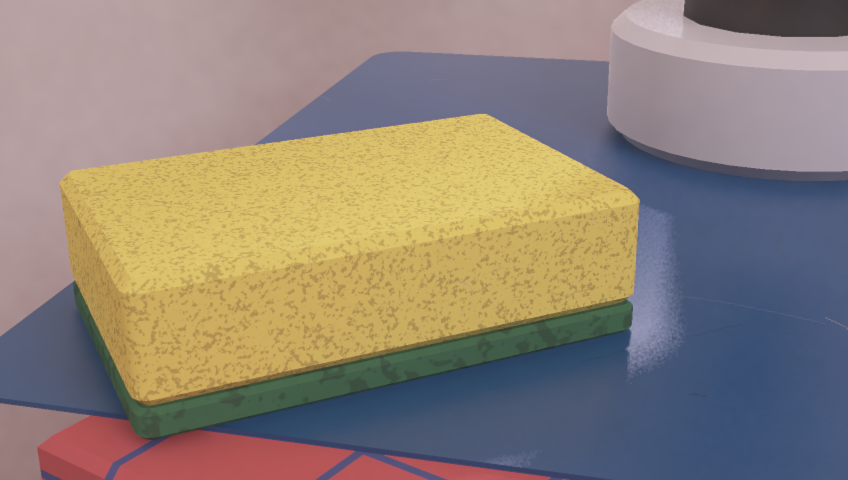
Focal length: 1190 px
For this image, is pixel x=90, y=139 less than 0.2 m away from the camera?
A) No B) Yes

A) No

which one is more distant the sponge at x=340, y=265 or pixel x=671, y=0
A) pixel x=671, y=0 B) the sponge at x=340, y=265

A) pixel x=671, y=0

Please report the distance between the lens and pixel x=311, y=438.
A) 0.308 m B) 0.199 m

B) 0.199 m

Which is nearer to the camera, would you say: pixel x=764, y=157 or pixel x=180, y=170?
A) pixel x=180, y=170 B) pixel x=764, y=157

A) pixel x=180, y=170

